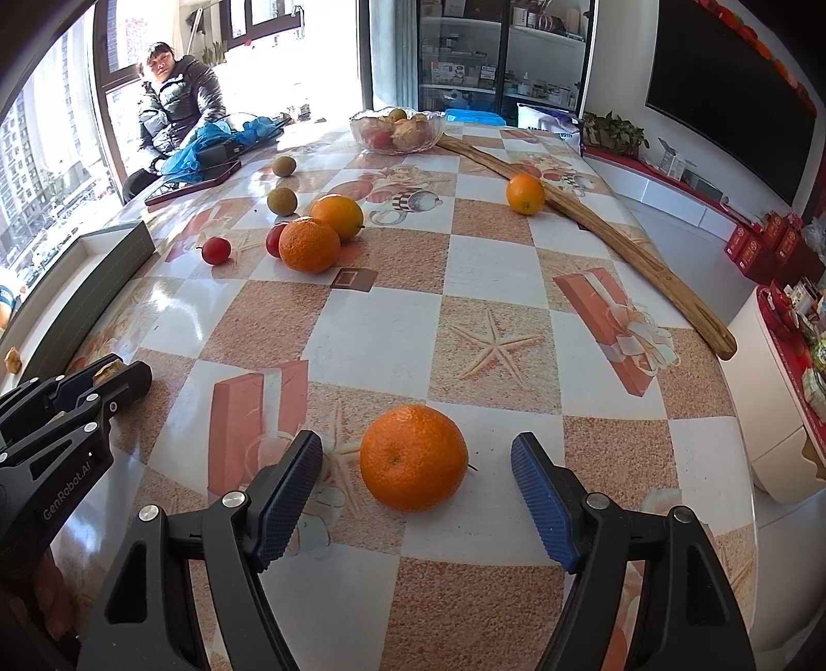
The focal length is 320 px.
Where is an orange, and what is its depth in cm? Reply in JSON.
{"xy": [414, 452], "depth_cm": 9.3}
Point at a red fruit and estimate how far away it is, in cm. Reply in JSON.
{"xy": [273, 234], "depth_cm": 18.6}
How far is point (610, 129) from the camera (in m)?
1.331
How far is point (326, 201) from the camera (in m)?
0.192
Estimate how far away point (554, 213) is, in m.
0.247
